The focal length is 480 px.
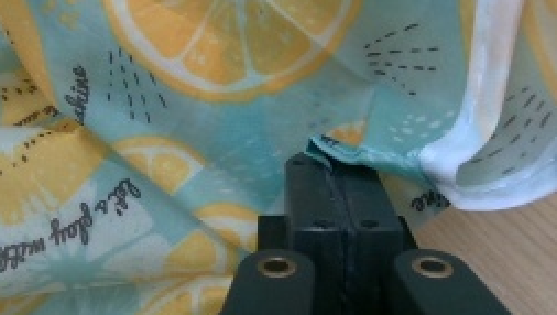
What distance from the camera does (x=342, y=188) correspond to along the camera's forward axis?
0.092 m

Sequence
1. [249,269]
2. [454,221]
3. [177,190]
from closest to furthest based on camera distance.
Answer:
[249,269] → [177,190] → [454,221]

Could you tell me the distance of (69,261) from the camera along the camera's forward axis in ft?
0.357

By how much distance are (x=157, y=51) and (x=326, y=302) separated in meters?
0.072

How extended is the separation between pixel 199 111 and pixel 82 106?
0.030 m

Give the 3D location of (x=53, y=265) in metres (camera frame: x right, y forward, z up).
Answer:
(-0.051, 0.110, -0.025)

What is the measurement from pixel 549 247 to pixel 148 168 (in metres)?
0.116

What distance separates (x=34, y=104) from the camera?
14.0 cm

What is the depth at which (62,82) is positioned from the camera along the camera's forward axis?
0.122m

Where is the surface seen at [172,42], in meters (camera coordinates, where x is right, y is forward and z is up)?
(-0.026, 0.117, 0.028)

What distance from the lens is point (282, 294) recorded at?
0.214 feet

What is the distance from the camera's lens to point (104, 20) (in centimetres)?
11.5

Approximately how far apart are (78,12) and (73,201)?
4.7cm

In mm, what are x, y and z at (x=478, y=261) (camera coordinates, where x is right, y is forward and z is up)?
(57, 136, -30)

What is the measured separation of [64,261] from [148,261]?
0.86 inches

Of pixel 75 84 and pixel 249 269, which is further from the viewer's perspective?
pixel 75 84

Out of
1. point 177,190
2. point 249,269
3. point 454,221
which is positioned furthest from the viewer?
point 454,221

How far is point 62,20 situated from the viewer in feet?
0.379

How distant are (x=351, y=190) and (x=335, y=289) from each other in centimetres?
1.9

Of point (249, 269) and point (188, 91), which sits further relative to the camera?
point (188, 91)

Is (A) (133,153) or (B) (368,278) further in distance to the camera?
(A) (133,153)

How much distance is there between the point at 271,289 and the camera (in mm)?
67

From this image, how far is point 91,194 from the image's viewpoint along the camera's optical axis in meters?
0.125
